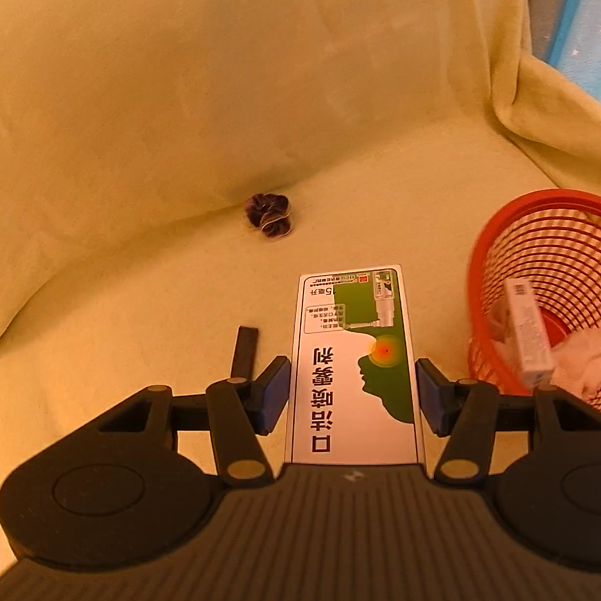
the dark scrunchie located at 269,215 measured width:
5.3 cm
nearer the camera, the yellow backrest located at 168,113 or the small dark strip located at 244,352:
the yellow backrest
lens-to-dark scrunchie located at 269,215 distance:
42.2 cm
